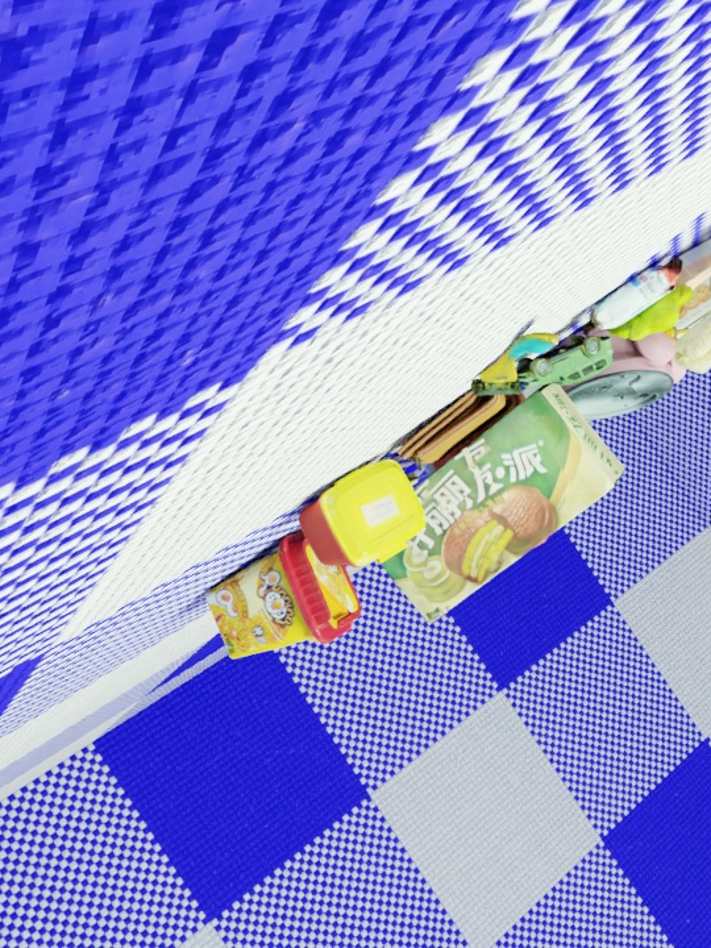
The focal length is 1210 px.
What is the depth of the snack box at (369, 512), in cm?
107.7
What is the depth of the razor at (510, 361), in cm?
94.2
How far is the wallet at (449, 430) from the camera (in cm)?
111.2
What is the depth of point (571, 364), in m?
1.045
